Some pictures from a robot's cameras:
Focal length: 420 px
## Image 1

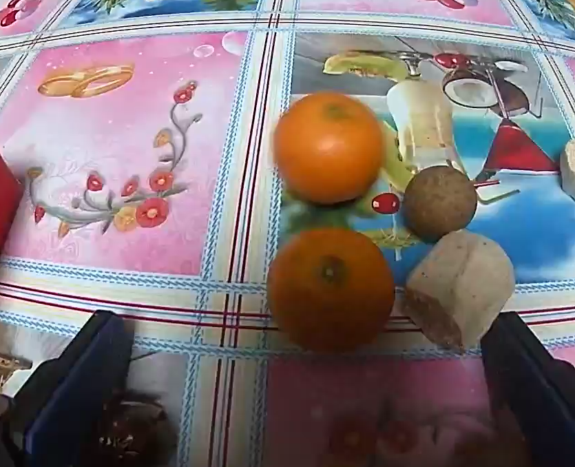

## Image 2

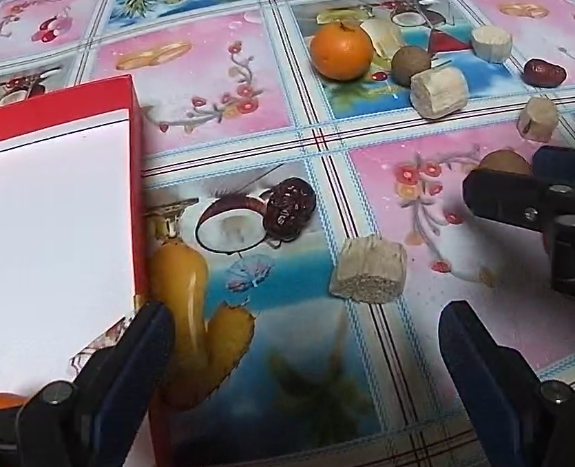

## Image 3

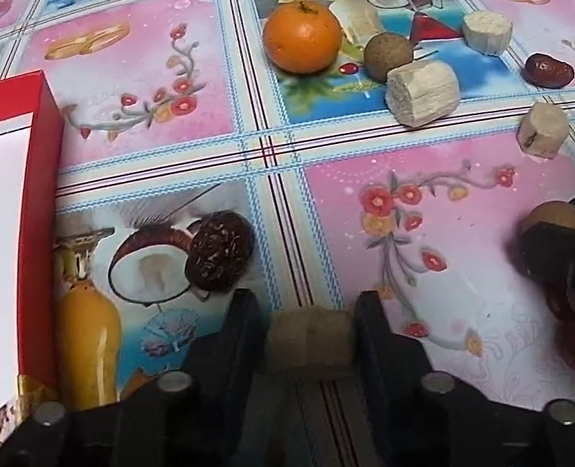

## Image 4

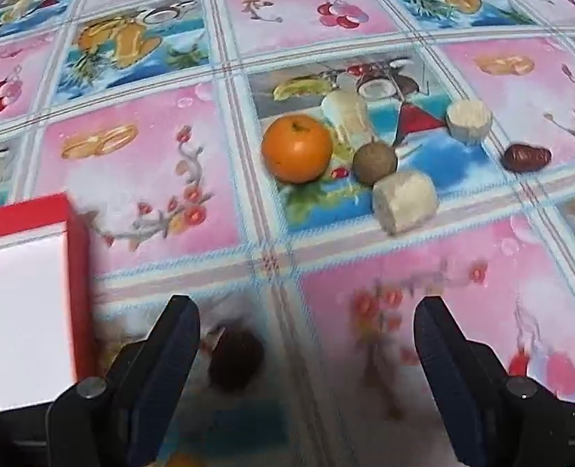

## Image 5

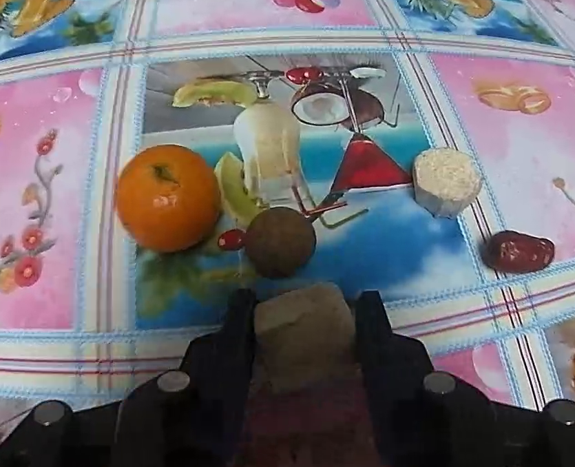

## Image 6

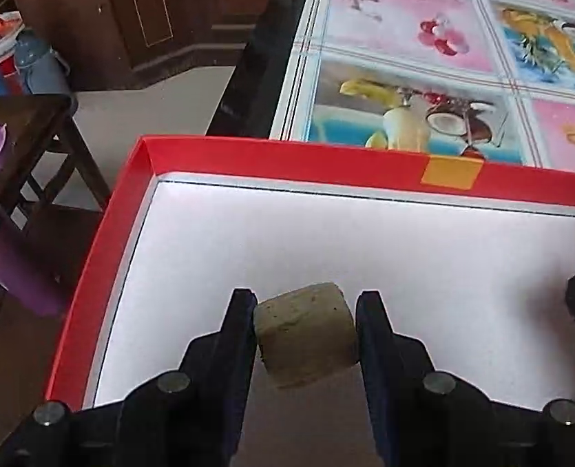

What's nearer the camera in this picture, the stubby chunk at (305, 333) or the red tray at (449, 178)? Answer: stubby chunk
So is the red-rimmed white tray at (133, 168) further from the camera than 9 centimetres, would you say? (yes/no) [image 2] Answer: yes
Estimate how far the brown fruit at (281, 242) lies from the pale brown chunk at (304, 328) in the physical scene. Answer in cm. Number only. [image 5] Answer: 3.2
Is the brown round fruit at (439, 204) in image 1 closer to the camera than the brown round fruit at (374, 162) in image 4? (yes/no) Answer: yes
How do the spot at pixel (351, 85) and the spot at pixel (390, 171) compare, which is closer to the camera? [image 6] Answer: spot at pixel (390, 171)
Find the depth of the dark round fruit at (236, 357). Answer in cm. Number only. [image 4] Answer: 17.0
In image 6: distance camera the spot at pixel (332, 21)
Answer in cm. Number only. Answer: 27.1
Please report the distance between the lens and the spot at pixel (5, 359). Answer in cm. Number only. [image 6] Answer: 42.4
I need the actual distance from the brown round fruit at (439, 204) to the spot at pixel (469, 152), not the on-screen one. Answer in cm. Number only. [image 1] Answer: 4.7
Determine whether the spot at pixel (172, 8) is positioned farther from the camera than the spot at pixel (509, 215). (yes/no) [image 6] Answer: yes
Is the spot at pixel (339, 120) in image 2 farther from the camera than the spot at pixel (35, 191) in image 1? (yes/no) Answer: yes
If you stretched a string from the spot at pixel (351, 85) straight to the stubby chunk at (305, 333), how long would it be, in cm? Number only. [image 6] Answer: 17.3
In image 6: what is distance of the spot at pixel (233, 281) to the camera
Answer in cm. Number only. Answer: 16.5
